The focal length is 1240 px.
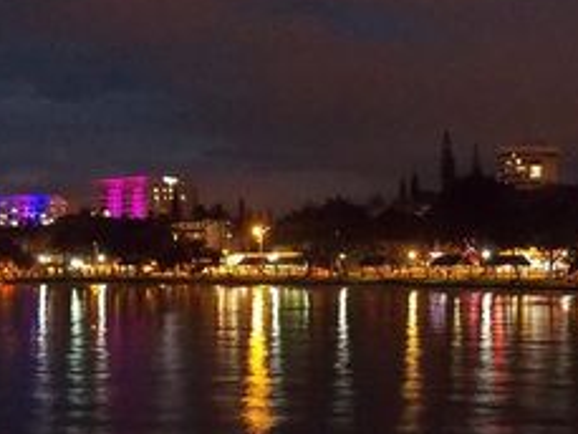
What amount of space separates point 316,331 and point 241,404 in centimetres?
2093

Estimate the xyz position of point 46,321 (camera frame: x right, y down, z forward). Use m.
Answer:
(-9.86, 4.33, 52.65)

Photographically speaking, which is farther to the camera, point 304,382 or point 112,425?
point 304,382

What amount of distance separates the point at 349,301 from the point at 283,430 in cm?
5233

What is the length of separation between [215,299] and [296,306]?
14590 mm

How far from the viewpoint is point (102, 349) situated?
35011 millimetres

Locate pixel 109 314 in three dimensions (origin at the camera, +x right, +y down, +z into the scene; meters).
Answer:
(-8.16, 4.49, 58.61)

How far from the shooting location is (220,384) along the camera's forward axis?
24174 millimetres

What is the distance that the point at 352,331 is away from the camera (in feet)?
136

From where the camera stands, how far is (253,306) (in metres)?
64.8

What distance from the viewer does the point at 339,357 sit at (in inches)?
1207

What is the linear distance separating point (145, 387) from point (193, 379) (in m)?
1.43

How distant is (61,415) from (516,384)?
28.6 feet

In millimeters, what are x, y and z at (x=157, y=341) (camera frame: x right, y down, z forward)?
(-3848, 3722, 37595)

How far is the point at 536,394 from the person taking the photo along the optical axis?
21.9 metres

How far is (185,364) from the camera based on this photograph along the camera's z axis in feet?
95.6

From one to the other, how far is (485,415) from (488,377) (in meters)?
6.23

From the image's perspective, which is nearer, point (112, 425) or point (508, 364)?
point (112, 425)

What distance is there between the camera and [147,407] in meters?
20.8

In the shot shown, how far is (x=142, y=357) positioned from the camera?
31773mm
